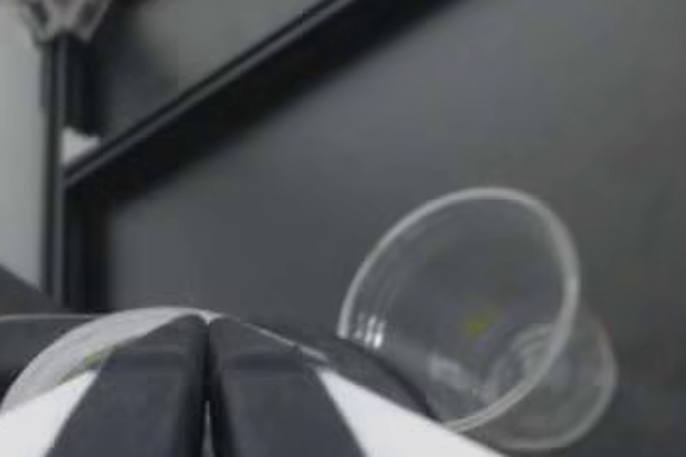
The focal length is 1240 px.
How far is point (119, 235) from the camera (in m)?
0.665
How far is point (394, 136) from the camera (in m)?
0.561
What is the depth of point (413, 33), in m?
0.580
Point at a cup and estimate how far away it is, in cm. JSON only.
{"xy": [485, 312], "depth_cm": 46.8}
